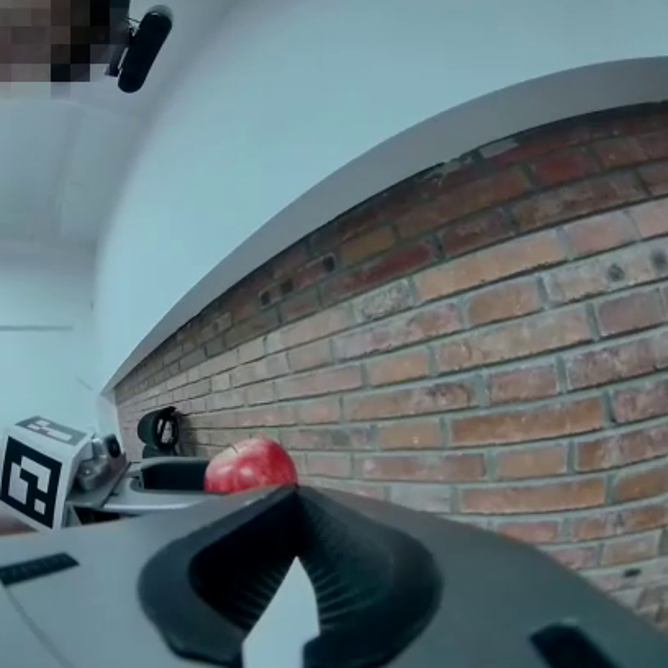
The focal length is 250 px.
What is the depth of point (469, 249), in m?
0.311
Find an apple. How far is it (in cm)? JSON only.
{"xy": [251, 464], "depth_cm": 18.7}
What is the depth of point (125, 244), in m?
1.050
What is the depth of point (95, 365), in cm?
192.0
